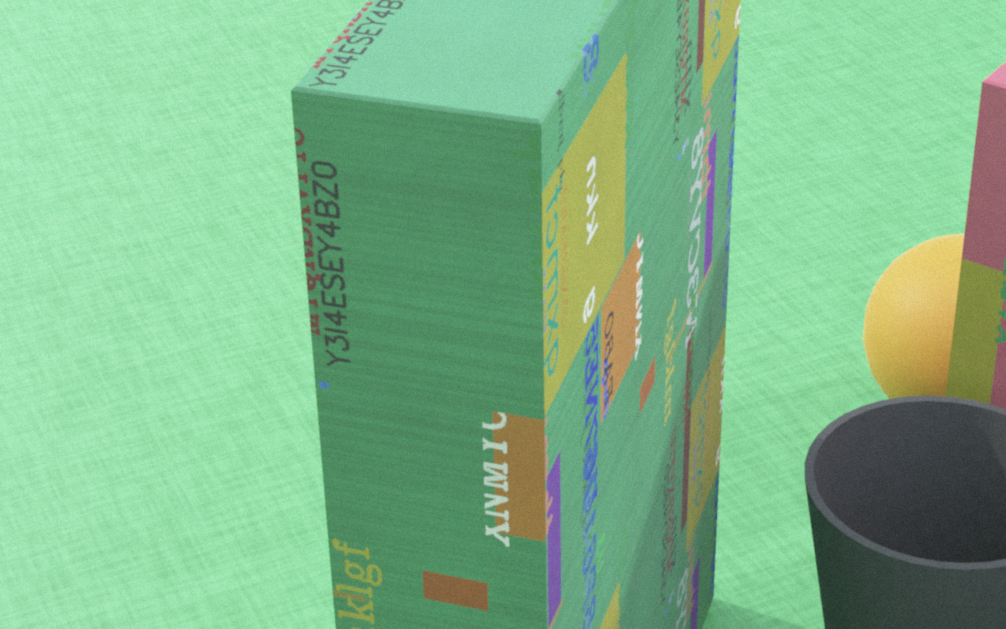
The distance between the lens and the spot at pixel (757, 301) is 36 inches.
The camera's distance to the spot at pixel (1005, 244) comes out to 27 inches.
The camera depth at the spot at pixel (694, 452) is 26 inches.
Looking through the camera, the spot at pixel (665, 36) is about 21 inches away.
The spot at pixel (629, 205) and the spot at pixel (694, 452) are 6 inches apart.
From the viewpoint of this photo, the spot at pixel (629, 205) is 21 inches away.
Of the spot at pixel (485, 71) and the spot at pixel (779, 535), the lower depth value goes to the spot at pixel (485, 71).
